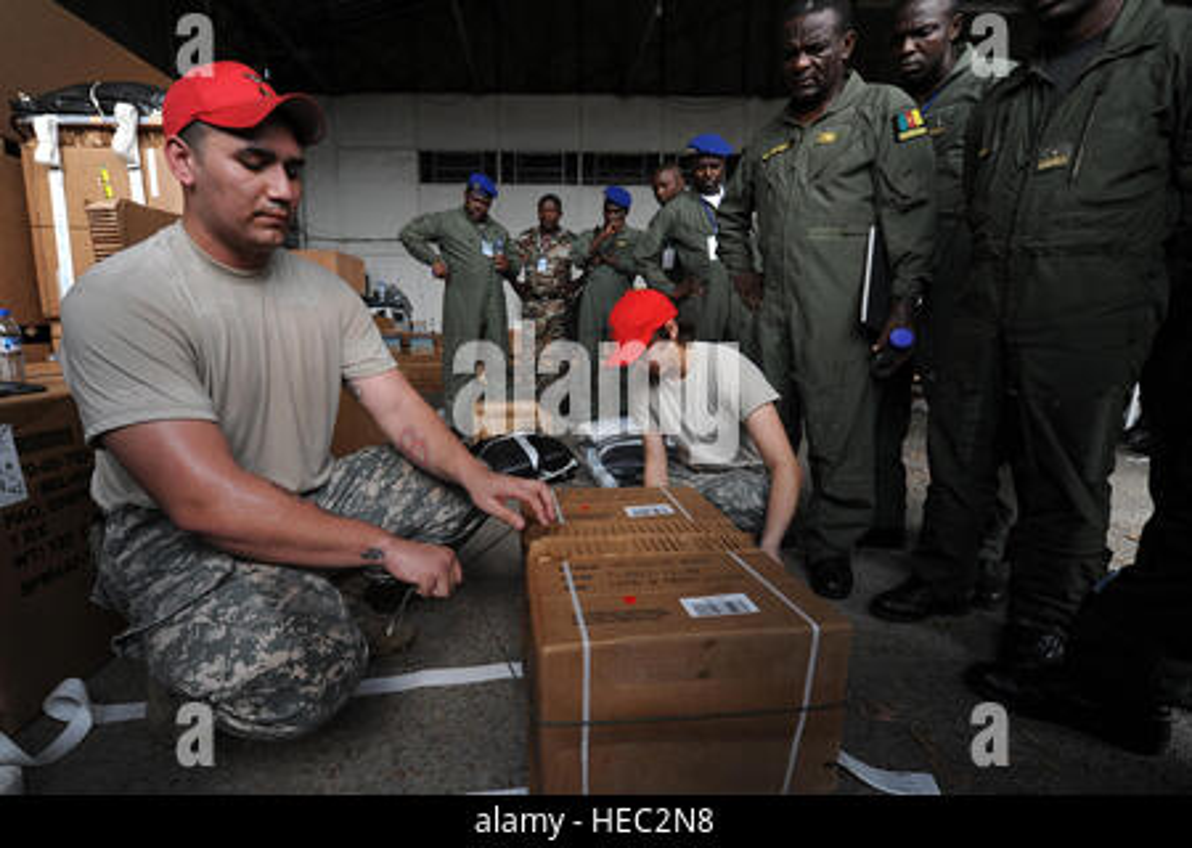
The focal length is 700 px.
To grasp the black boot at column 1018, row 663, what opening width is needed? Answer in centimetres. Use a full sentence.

The estimated width of the black boot at column 1018, row 663 is 9.0 cm.

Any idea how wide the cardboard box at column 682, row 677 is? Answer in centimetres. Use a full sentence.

The width of the cardboard box at column 682, row 677 is 35.9 cm.

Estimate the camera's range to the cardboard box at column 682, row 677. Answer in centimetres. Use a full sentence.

From the viewpoint of this photo, the cardboard box at column 682, row 677 is 77.9 cm away.

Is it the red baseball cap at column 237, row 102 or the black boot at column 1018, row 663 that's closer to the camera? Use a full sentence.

Comparing the red baseball cap at column 237, row 102 with the black boot at column 1018, row 663, the nearer to the camera is the red baseball cap.

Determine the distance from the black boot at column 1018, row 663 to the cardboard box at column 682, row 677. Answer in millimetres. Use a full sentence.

Taking depth into account, the black boot at column 1018, row 663 and the cardboard box at column 682, row 677 are 774 mm apart.

